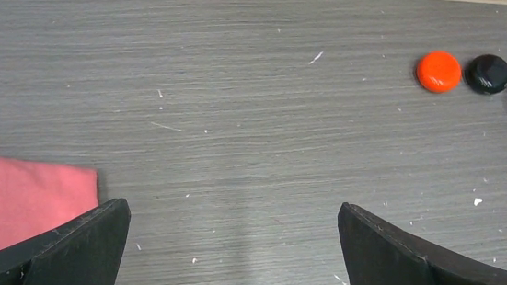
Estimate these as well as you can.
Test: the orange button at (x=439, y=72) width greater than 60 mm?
no
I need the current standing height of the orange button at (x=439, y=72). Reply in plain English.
In this pose, the height of the orange button at (x=439, y=72) is 19 mm.
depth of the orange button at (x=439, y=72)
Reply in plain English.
The depth of the orange button at (x=439, y=72) is 408 mm.
